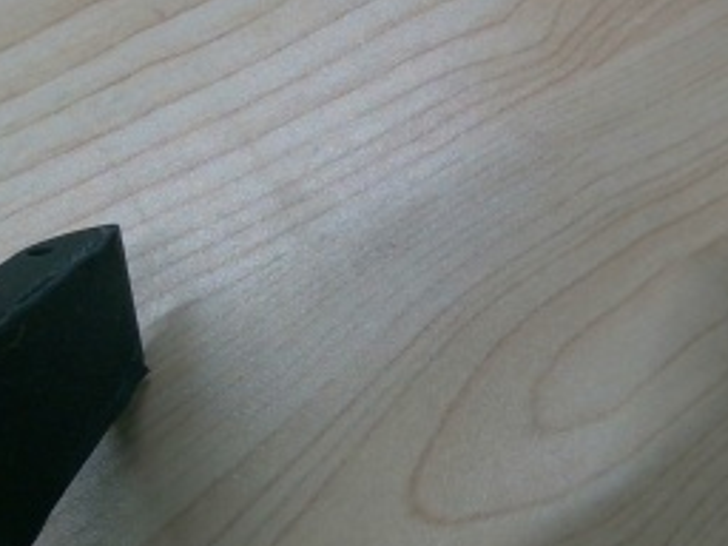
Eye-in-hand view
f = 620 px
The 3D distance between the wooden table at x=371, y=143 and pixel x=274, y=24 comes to 3.4 centimeters.
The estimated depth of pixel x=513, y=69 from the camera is 11.8 centimeters.
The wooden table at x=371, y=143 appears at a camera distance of 11.3 centimeters.
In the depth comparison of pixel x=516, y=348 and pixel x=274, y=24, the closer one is pixel x=516, y=348.
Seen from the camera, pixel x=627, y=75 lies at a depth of 11.7 centimeters.
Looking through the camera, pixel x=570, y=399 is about 9.5 centimeters away.
